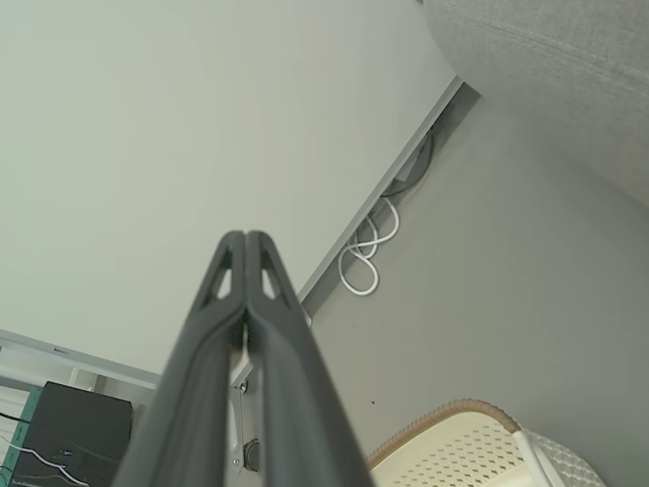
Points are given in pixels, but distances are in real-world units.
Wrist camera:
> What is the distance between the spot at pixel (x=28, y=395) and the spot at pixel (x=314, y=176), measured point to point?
Approx. 205.2 cm
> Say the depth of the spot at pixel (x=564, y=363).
Approx. 53.5 cm
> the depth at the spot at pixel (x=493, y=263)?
Approx. 66.3 cm
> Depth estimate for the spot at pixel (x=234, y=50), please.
Approx. 63.2 cm
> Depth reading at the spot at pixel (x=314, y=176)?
Approx. 79.4 cm
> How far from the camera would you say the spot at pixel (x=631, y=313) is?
Approx. 49.8 cm
